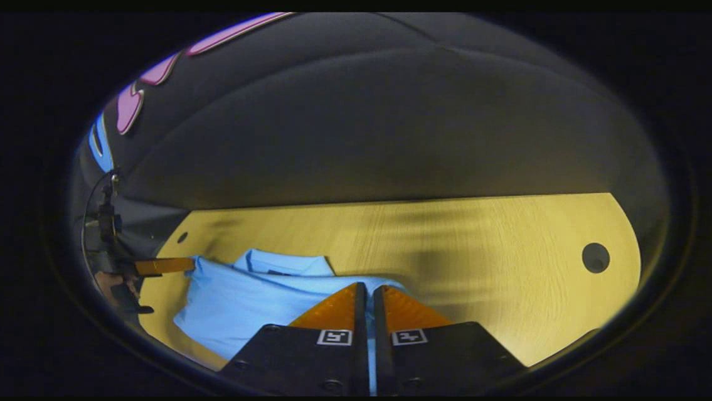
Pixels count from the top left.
Of the point at 467,132 and the point at 417,182, the one in front from the camera's view is the point at 467,132.
Ranking the point at 430,122 and the point at 440,257 by depth, the farther comes out as the point at 440,257.
Of the point at 280,159 and the point at 389,307, the camera is farther from the point at 280,159.
The z-distance from the camera to the point at 349,311 is 0.092 meters.
The distance of the point at 417,182 from the point at 440,257 is about 0.108 meters.
